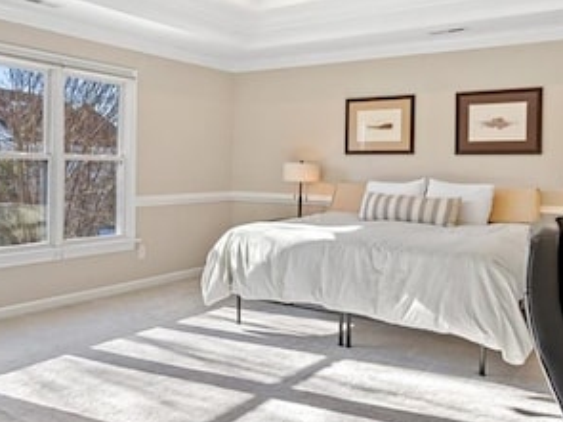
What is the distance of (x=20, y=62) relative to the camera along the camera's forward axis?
4.73 m

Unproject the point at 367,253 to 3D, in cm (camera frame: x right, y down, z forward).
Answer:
(57, 27, 424)

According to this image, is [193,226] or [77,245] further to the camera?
[193,226]

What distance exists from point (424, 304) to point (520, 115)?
8.75 feet

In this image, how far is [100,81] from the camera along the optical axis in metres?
5.53

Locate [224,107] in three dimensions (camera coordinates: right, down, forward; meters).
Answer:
(-0.71, -1.26, 7.16)

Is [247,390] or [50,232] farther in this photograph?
[50,232]

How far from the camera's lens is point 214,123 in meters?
7.00

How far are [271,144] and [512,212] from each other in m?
2.74

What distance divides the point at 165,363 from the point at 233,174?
3795mm

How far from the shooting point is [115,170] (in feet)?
19.0

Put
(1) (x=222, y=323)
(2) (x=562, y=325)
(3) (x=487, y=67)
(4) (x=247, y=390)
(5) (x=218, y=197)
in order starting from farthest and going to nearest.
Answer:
(5) (x=218, y=197), (3) (x=487, y=67), (1) (x=222, y=323), (4) (x=247, y=390), (2) (x=562, y=325)

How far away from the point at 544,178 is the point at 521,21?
1.43 m

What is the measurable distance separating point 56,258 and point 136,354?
1653mm

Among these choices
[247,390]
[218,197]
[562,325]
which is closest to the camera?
[562,325]

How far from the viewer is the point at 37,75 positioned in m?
4.95

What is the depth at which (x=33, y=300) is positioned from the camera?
5.01m

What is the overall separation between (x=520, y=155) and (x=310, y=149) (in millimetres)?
2170

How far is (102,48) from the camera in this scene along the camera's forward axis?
214 inches

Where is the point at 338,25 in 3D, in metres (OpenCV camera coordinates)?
(0.55, -1.82, 5.81)

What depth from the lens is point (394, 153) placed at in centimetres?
640

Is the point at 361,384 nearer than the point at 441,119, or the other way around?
the point at 361,384

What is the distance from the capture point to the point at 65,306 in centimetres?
523
